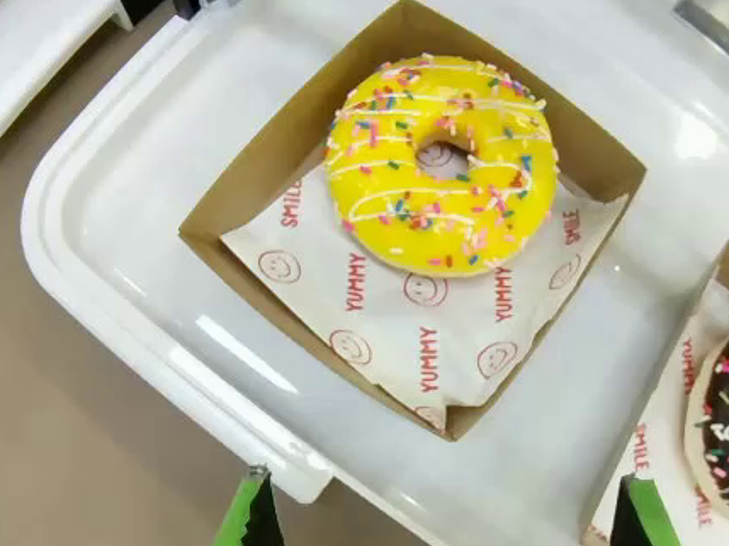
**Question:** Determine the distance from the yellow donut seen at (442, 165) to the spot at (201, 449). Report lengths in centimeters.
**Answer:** Somewhere around 15.5 cm.

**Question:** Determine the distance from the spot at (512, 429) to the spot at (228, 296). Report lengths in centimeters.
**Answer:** Somewhere around 12.8 cm.

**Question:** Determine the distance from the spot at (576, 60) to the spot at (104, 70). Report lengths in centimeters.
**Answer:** Somewhere around 23.5 cm.

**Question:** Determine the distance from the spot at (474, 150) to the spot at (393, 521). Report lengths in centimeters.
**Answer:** Somewhere around 15.4 cm.

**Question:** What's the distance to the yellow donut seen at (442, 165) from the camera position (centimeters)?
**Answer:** The yellow donut seen at (442, 165) sits about 25.5 cm away.

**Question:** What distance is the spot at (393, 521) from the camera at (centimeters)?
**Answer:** I'd say 23.7 cm.

